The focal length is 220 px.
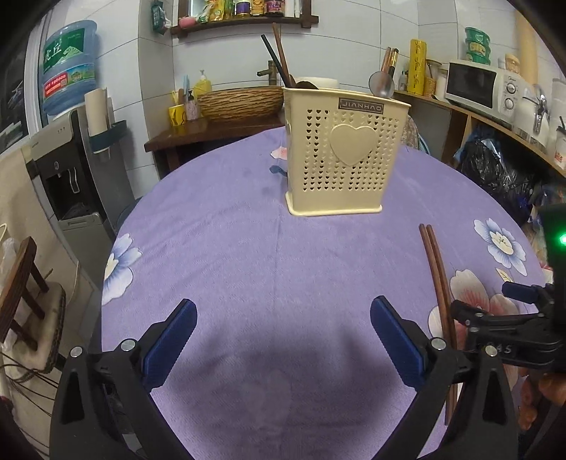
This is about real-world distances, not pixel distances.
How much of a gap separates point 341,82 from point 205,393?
1.37 meters

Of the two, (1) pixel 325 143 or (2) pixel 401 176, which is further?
(2) pixel 401 176

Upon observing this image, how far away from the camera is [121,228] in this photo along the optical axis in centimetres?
25.4

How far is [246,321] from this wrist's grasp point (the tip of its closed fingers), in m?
0.06

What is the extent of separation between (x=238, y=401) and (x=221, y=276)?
11.6cm

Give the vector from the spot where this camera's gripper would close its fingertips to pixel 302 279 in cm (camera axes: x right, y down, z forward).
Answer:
(1.8, 0.4, 6.7)

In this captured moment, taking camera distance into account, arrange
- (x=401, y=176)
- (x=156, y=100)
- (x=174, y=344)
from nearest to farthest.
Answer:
(x=174, y=344)
(x=401, y=176)
(x=156, y=100)

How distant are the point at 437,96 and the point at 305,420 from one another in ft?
4.03

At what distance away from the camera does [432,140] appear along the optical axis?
972mm

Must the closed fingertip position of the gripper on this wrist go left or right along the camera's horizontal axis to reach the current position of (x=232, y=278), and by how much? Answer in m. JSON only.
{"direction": "left", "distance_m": 0.047}

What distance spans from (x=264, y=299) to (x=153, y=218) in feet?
0.68

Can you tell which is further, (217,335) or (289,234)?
(289,234)

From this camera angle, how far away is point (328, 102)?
0.18 m

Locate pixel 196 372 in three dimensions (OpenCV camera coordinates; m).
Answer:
(-0.064, 0.100, 0.129)

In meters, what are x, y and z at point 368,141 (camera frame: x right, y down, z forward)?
(0.093, -0.105, 0.209)

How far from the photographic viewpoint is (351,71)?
0.93 meters

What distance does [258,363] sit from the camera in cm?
13.8

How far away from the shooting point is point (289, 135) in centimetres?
21.6

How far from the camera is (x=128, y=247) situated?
22.4cm

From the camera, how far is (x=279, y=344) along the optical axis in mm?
150

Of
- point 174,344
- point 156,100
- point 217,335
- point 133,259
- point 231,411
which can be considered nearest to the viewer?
point 174,344

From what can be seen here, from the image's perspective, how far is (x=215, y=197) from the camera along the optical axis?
304 millimetres

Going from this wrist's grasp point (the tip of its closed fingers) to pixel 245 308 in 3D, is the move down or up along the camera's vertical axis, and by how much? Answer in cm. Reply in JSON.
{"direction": "down", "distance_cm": 2.5}

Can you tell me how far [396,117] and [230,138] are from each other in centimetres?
65.6

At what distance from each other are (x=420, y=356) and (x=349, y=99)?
214mm

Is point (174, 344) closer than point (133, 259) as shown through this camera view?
Yes

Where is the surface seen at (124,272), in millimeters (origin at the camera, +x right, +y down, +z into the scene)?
(-178, 40, 194)
